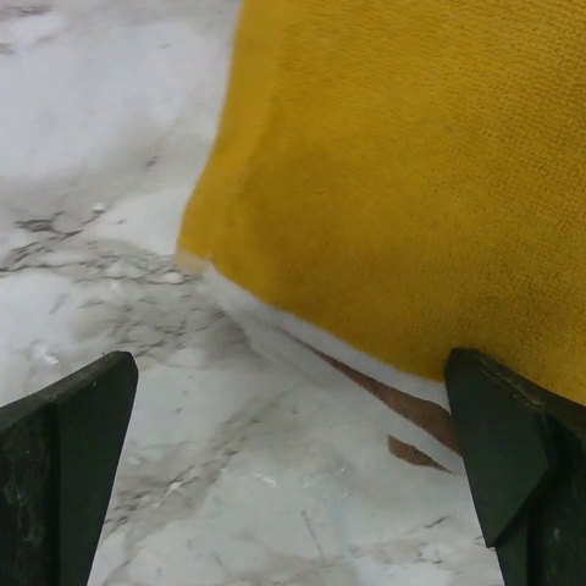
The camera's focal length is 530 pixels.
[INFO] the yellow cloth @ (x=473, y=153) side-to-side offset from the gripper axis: right 0.049 metres
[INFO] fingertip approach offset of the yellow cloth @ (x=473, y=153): 0.038 metres
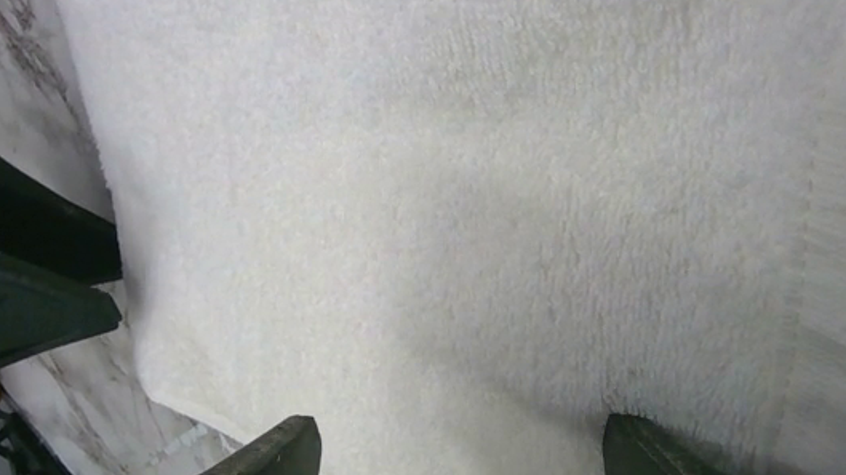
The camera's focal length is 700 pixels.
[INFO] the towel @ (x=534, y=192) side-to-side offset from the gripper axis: right 0.015 metres
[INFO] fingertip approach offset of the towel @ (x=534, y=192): 0.030 metres
